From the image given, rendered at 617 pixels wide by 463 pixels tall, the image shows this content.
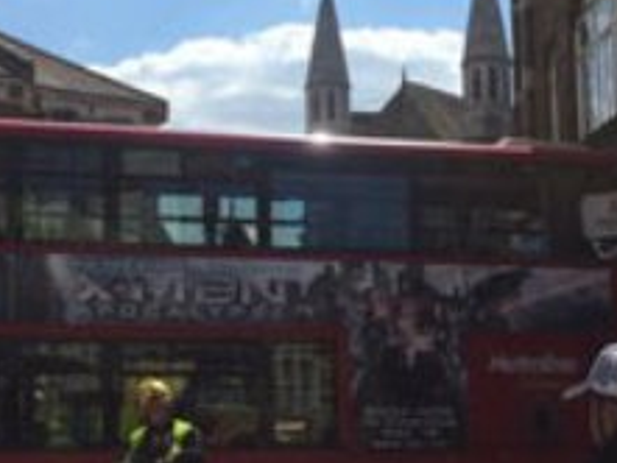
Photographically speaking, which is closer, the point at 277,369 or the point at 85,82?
the point at 277,369

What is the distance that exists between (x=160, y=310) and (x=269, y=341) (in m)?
1.02

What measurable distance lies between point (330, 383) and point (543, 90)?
36.9 ft

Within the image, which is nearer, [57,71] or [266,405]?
[266,405]

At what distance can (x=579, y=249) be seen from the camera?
1670 centimetres

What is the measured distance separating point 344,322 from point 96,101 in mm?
38115

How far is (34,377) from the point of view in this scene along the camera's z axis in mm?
15055

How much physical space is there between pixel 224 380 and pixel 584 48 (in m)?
10.1

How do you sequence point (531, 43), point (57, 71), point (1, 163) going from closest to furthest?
point (1, 163) → point (531, 43) → point (57, 71)

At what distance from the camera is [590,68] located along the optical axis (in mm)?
23500

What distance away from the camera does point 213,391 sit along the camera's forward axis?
15.5 meters

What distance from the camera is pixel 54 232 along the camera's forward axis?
15069mm

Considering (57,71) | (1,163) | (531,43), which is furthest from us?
(57,71)

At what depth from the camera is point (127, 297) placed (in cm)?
1518

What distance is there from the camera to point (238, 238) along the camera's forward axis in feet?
50.9

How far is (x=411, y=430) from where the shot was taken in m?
16.1

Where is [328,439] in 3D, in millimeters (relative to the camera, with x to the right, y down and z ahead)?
(169, 1804, 15871)

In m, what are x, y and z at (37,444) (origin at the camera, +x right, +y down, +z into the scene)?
(-2.23, 1.76, 15.05)

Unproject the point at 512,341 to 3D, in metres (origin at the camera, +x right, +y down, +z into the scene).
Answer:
(1.82, 0.99, 16.34)

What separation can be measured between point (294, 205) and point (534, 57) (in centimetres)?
1143

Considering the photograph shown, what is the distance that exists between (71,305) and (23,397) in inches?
33.5

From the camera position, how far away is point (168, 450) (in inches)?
407

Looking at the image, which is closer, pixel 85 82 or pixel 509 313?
pixel 509 313
